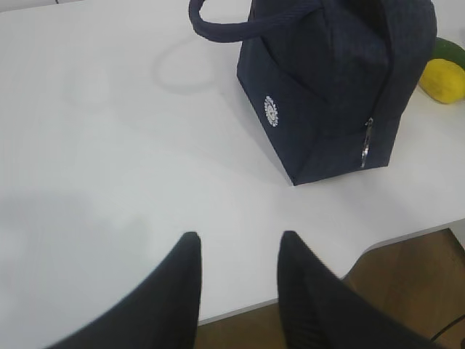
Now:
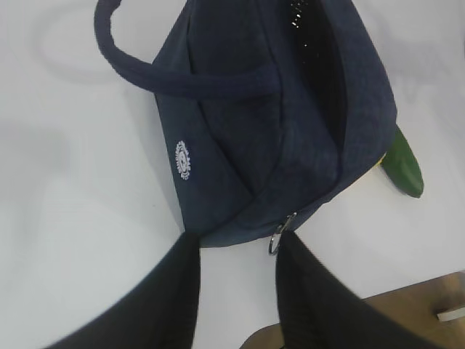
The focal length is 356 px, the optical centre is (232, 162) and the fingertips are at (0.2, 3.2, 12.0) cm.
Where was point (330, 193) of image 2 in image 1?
[391, 84]
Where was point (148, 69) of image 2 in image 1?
[225, 28]
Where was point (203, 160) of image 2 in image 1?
[285, 98]
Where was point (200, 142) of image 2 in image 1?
[279, 85]
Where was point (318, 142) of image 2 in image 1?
[364, 38]
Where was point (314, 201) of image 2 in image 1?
[380, 95]
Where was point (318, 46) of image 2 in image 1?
out of view
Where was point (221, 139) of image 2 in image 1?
[294, 73]
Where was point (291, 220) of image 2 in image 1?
[372, 129]
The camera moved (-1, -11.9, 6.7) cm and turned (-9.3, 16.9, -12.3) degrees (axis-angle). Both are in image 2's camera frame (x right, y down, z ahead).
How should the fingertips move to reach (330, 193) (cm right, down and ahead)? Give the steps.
In image 1: (391, 84)
Lens distortion: small
Corrected for the turn = (391, 84) rotated by (9.3, -16.9, 12.3) degrees = (299, 54)
Parallax in y = 54 − 193 = -139 px
Pixels from centre = 54 − 162 = -108 px
Depth = (focal length × move down − pixels from centre × move ahead) ÷ parallax = (356 × (-11.9) − (-108) × 6.7) ÷ (-139) = (-4236.4 − (-723.6)) ÷ (-139) = -3512.8 ÷ (-139) = 25.3 cm
Right of the camera = (x − centre x) × depth ÷ focal length = (330 − 232) × 25.3 ÷ 356 = 7.0 cm
Down from the camera = (y − centre y) × depth ÷ focal length = (193 − 162) × 25.3 ÷ 356 = 2.2 cm
From the fingertips = (right, down, depth) − fingertips = (7.0, 2.2, 25.3) − (0.2, 3.2, 12.0) = (6.8, -1.0, 13.3) cm
Between the fingers? no
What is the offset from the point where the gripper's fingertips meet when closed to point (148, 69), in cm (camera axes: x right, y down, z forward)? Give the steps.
In image 1: (225, 28)
Lens distortion: small
Corrected for the turn = (225, 28) rotated by (9.3, -16.9, 12.3) degrees = (152, -60)
Parallax in y = -60 − 69 = -129 px
Pixels from centre = -60 − 162 = -222 px
Depth = (focal length × move down − pixels from centre × move ahead) ÷ parallax = (356 × (-11.9) − (-222) × 6.7) ÷ (-129) = (-4236.4 − (-1487.4)) ÷ (-129) = -2749 ÷ (-129) = 21.3 cm
Right of the camera = (x − centre x) × depth ÷ focal length = (148 − 232) × 21.3 ÷ 356 = -5.0 cm
Down from the camera = (y − centre y) × depth ÷ focal length = (69 − 162) × 21.3 ÷ 356 = -5.6 cm
From the fingertips = (right, down, depth) − fingertips = (-5.0, -5.6, 21.3) − (0.2, 3.2, 12.0) = (-5.2, -8.8, 9.3) cm
Between the fingers? no
